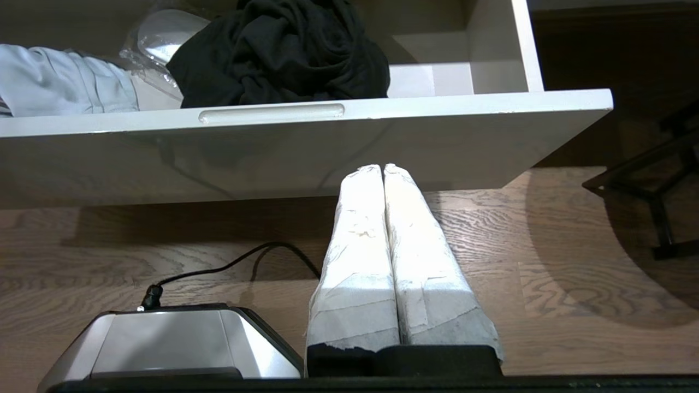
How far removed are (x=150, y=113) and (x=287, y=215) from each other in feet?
1.893

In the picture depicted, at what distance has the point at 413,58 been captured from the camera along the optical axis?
0.529 meters

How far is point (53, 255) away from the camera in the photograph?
856 mm

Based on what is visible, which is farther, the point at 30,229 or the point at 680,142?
the point at 30,229

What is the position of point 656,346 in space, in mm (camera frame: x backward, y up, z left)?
(-774, -333, -679)

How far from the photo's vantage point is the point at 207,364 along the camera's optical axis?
548 millimetres

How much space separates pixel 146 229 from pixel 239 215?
0.234 m

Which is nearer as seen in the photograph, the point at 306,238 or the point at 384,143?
the point at 384,143

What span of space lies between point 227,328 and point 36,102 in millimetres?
413

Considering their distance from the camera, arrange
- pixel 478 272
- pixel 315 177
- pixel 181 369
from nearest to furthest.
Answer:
pixel 315 177 → pixel 181 369 → pixel 478 272

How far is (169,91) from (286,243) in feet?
1.420

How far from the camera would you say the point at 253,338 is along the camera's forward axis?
556 mm

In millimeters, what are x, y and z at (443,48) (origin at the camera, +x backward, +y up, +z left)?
(-526, 224, -138)

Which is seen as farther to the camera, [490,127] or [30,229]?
[30,229]

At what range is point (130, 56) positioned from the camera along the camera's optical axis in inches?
20.36

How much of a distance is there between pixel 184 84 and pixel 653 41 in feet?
3.828

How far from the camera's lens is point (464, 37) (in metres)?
0.526

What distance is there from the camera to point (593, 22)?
961 millimetres

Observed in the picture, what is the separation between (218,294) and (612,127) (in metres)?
1.055

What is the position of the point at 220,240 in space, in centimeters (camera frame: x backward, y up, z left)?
(-84.8, -10.4, 31.8)

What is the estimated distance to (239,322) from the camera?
56.2cm

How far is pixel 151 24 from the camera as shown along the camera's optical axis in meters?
0.512

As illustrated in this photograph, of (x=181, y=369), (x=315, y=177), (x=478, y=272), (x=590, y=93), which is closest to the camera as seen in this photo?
(x=590, y=93)
